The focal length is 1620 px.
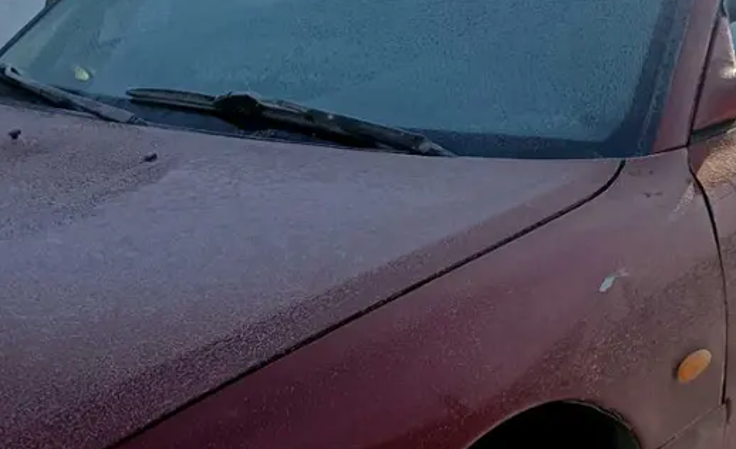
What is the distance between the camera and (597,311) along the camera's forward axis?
2.51 meters

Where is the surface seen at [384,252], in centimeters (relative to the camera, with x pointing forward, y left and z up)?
(242, -2, -4)

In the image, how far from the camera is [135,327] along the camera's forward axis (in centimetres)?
225

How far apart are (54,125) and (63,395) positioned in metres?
1.10

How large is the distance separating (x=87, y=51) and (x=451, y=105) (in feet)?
3.01

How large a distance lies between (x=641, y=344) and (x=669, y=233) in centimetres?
21

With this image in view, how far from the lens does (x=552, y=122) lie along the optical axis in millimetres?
2857

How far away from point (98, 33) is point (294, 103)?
0.68 meters

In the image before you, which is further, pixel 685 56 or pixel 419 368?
pixel 685 56

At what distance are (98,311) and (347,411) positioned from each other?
41 cm

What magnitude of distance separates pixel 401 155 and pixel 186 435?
0.91 m

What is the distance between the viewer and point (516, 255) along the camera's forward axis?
8.09 feet

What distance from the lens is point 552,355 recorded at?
242 centimetres

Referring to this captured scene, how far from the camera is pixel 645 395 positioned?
2599 millimetres

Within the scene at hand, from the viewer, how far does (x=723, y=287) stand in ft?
9.06

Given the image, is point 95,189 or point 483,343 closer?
point 483,343

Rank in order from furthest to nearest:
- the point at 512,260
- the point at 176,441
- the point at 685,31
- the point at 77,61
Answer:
the point at 77,61, the point at 685,31, the point at 512,260, the point at 176,441

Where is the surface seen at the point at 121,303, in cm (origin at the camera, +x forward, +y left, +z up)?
(233, 35, -11)

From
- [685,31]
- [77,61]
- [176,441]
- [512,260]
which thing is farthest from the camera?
[77,61]

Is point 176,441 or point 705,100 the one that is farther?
point 705,100

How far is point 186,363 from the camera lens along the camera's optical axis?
2.15 m

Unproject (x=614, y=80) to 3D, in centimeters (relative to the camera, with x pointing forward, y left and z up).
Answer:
(289, -44, 26)

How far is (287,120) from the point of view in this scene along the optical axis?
2.95 meters
